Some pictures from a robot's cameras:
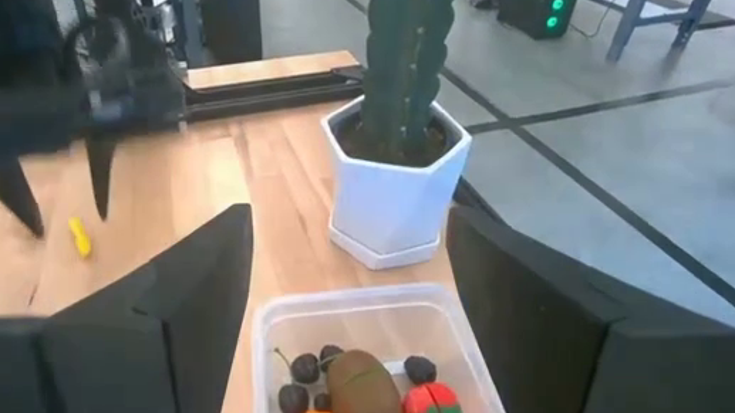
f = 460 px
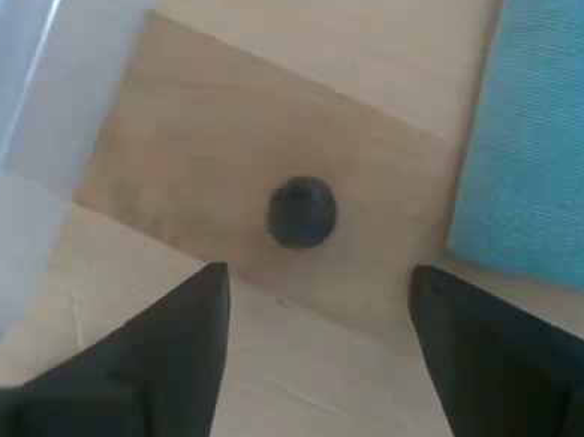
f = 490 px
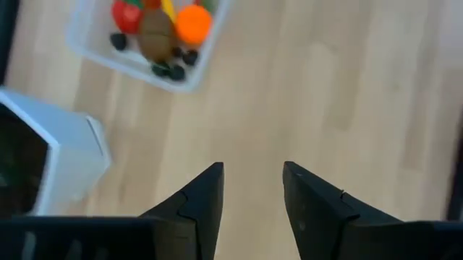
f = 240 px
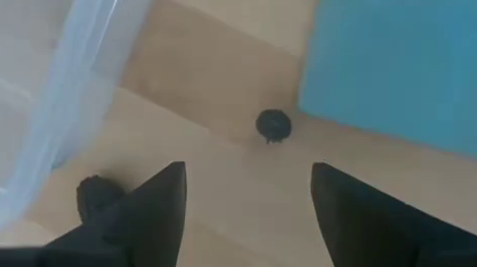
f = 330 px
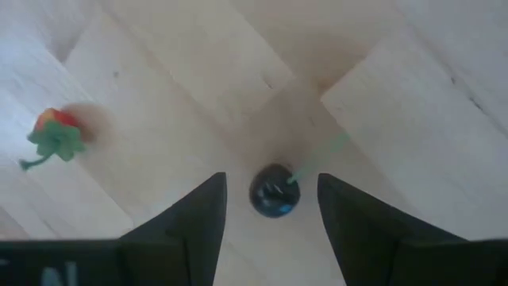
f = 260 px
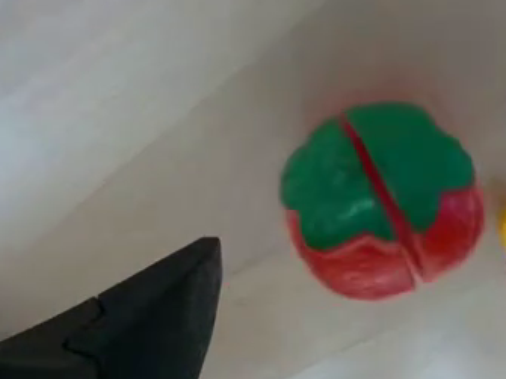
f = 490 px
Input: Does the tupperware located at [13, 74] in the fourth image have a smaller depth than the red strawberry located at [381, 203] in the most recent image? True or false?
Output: False
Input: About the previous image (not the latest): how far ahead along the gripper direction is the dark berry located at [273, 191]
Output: 0.010 m
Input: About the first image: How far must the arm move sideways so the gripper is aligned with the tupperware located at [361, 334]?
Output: Right 0.038 m
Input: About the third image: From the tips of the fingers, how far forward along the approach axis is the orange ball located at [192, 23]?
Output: 0.259 m
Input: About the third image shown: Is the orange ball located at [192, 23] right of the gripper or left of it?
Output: Left
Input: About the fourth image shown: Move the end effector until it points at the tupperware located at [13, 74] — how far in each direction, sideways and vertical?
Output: Left 0.119 m, up 0.019 m
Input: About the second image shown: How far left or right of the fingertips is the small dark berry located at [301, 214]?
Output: Left 0.007 m
